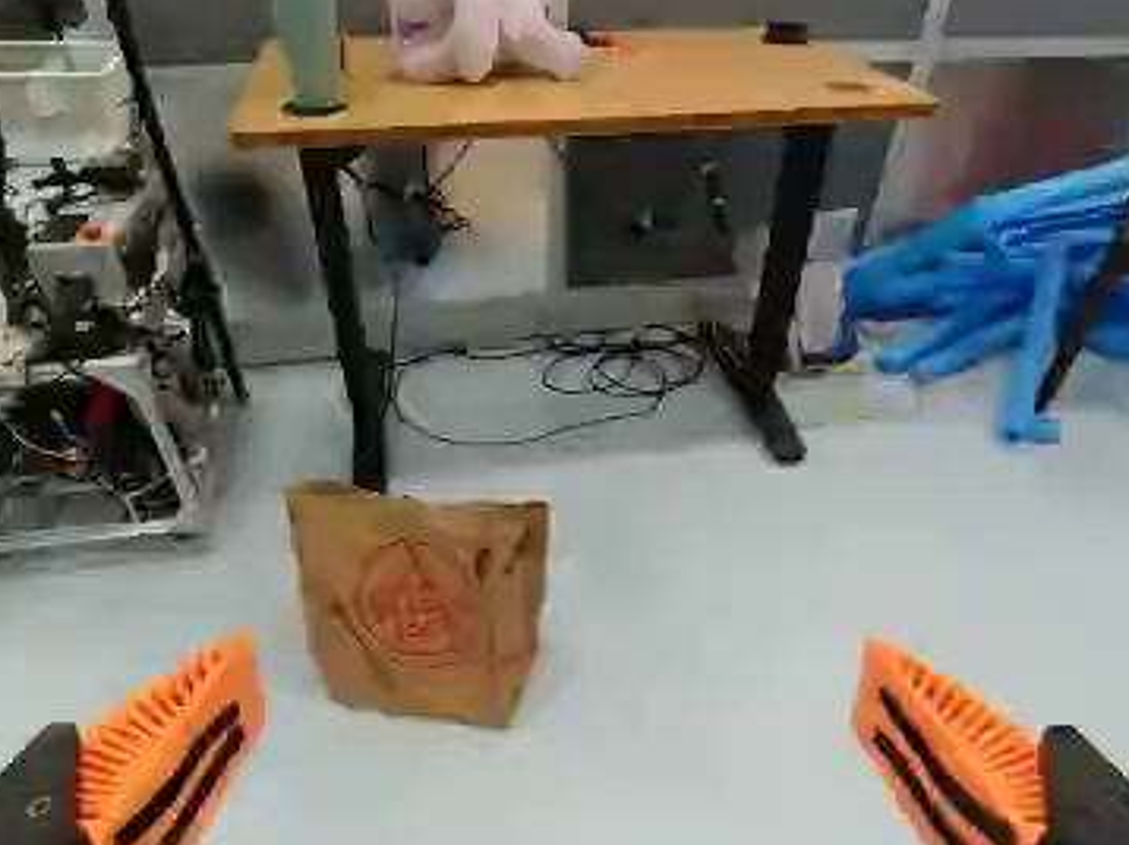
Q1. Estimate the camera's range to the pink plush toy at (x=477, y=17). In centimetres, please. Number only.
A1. 113.2

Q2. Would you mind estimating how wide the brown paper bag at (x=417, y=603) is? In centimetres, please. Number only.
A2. 34.6

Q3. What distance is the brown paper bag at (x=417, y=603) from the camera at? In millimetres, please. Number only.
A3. 1077

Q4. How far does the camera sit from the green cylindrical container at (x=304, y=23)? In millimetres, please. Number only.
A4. 1028

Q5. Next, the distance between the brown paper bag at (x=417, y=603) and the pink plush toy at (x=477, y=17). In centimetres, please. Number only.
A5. 88.5

